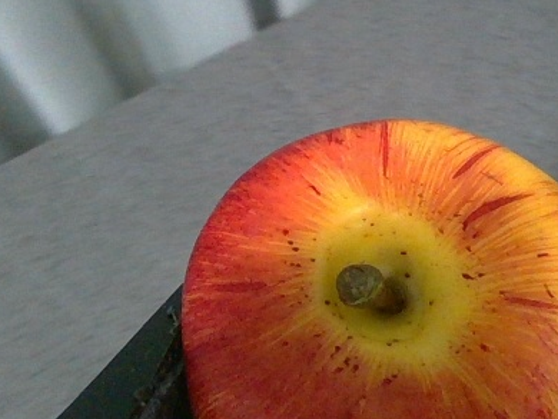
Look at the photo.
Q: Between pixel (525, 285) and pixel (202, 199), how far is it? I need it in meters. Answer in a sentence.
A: The real-world distance between pixel (202, 199) and pixel (525, 285) is approximately 0.270 m.
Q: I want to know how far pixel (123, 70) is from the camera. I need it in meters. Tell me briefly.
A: The distance from the camera to pixel (123, 70) is 0.404 m.
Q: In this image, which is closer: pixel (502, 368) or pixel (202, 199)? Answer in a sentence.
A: Comparing pixel (502, 368) and pixel (202, 199), the smaller distance from the camera belongs to pixel (502, 368).
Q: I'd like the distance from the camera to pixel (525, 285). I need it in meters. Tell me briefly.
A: The scene depth at pixel (525, 285) is 0.072 m.
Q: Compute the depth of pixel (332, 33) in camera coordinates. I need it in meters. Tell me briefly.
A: The camera sees pixel (332, 33) at a depth of 0.394 m.
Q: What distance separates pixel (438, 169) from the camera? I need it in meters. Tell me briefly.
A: Pixel (438, 169) appears at a camera distance of 0.083 m.
